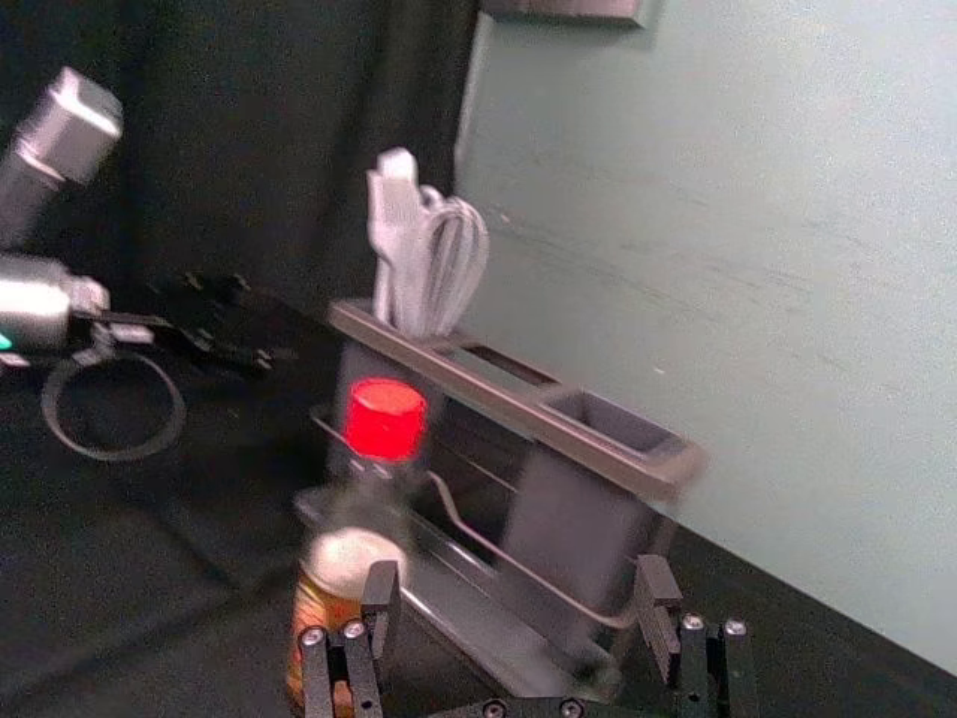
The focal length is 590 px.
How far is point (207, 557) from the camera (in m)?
0.366
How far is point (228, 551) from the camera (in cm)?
37.5
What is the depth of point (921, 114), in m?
0.618
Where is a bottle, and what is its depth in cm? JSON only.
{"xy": [367, 531], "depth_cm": 23.1}
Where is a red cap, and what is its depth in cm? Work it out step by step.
Location: (386, 410)
Endpoints: (348, 413), (425, 425)
Span in the image = √((425 - 348)² + (425 - 413)²) = 78 px
Real span ≈ 3.1 cm
Distance = focal length · real span / span in the image = 590 · 3.1 / 78 = 23.4 cm
